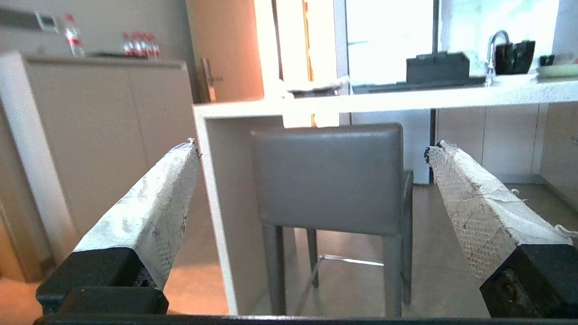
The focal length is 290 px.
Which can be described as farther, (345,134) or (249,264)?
(249,264)

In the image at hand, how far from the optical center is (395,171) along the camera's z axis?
1.965 ft

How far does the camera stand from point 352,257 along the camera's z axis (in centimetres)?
144.9

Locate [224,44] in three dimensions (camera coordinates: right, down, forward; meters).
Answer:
(-0.595, -1.106, 2.606)

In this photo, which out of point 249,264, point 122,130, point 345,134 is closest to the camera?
point 345,134

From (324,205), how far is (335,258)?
84.0cm

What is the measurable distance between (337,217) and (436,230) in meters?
1.168

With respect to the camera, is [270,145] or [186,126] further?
[186,126]

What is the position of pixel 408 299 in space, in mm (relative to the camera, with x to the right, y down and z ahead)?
(452, 508, 1119)

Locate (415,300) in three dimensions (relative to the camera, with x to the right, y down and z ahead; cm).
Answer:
(48.6, 51.9, 113.7)

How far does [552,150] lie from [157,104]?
2556 mm

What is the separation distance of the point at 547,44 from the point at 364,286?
2358mm

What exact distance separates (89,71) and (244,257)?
1.259 meters

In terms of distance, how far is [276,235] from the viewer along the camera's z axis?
0.786 metres

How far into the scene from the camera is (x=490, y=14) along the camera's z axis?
7.395 feet

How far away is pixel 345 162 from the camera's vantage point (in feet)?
2.073

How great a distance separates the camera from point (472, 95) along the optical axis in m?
0.594

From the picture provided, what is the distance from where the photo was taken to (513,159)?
204.5 centimetres

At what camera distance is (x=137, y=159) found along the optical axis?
1776 millimetres

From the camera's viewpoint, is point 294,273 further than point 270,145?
Yes

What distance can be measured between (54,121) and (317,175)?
1386 millimetres

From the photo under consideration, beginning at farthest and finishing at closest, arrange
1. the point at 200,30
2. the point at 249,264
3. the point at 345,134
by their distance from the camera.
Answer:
the point at 200,30
the point at 249,264
the point at 345,134

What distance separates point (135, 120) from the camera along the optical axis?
1.750 metres
